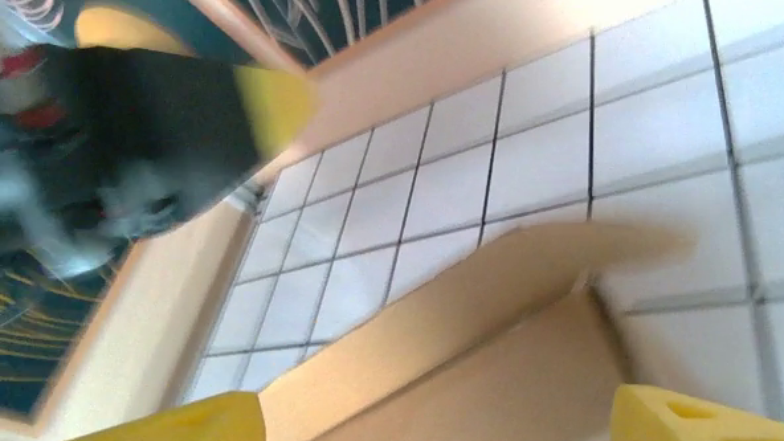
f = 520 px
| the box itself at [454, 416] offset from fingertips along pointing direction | 6.8 centimetres. |
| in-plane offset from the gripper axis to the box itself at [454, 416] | 0.9 centimetres to the right, 7.2 centimetres down. |
